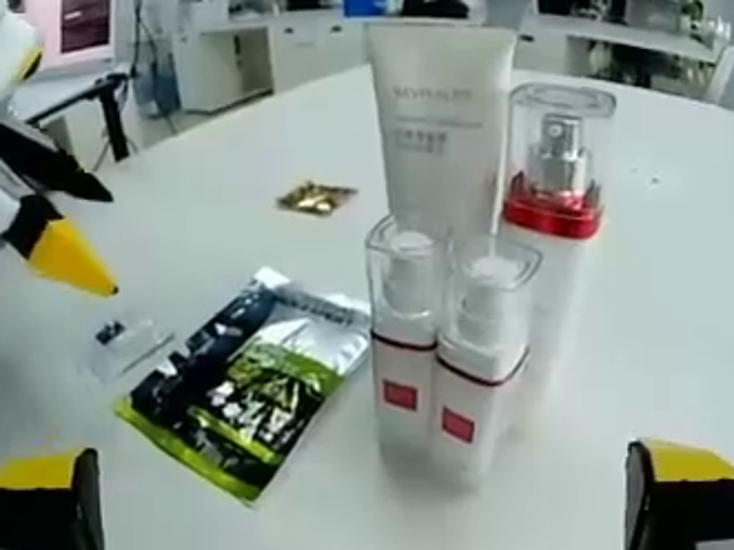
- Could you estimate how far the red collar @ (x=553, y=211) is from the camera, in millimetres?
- 159 mm.
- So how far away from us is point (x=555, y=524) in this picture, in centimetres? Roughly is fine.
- 18 cm.
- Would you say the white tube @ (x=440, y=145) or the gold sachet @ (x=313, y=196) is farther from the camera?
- The gold sachet.
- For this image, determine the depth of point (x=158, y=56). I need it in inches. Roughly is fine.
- 133 in.
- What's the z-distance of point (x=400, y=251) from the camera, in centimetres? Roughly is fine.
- 16 cm.
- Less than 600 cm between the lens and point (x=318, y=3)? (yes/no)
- Yes.
